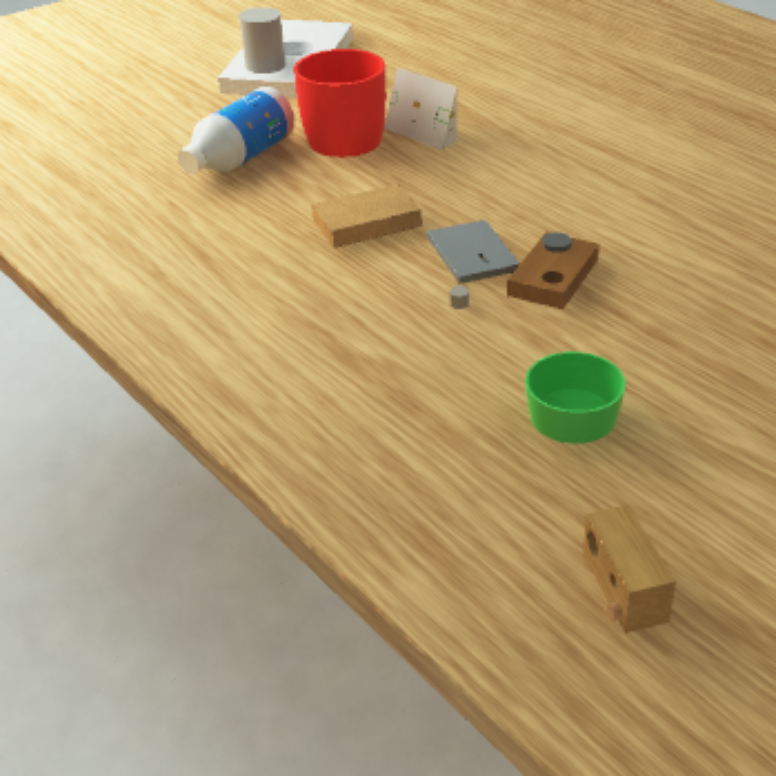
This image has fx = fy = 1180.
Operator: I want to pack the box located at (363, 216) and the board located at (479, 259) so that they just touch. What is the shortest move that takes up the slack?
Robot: roughly 1 inch
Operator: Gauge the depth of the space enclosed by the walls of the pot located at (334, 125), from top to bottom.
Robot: roughly 4 inches
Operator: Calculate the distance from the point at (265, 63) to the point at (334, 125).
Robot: roughly 9 inches
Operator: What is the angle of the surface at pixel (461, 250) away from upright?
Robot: roughly 90°
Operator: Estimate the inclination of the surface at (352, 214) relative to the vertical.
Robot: roughly 88°
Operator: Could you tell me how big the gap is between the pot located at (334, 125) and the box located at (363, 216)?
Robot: roughly 5 inches
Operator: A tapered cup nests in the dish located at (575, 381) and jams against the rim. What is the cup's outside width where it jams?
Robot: roughly 3 inches
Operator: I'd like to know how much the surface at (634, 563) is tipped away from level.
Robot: roughly 0°
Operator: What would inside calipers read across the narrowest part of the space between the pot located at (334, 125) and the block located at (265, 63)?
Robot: roughly 3 inches
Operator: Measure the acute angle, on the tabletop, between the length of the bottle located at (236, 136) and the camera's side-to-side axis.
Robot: roughly 55°
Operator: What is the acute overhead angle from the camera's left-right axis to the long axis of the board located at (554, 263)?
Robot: roughly 62°
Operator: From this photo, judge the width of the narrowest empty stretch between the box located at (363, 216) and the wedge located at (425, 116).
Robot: roughly 5 inches
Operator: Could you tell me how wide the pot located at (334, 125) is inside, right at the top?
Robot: roughly 4 inches
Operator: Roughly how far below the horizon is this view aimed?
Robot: roughly 38°
